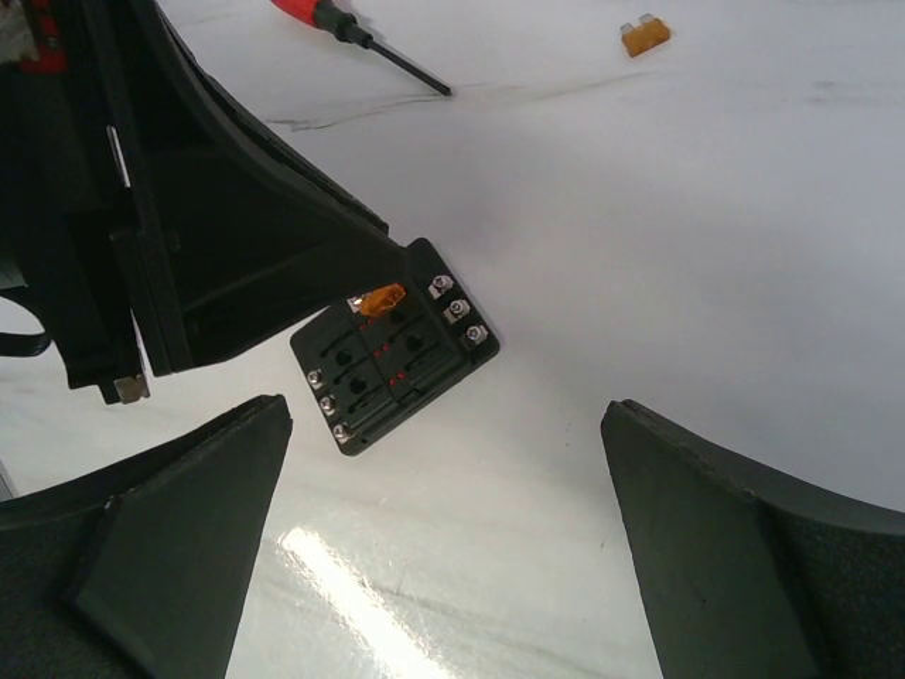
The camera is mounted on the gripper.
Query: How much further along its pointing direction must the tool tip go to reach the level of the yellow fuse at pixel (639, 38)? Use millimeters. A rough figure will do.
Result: 190 mm
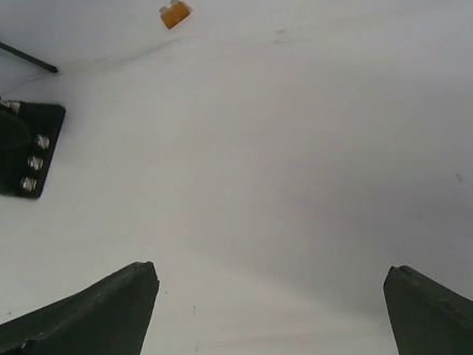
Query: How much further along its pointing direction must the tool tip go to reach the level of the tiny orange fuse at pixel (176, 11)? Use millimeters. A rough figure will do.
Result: 217 mm
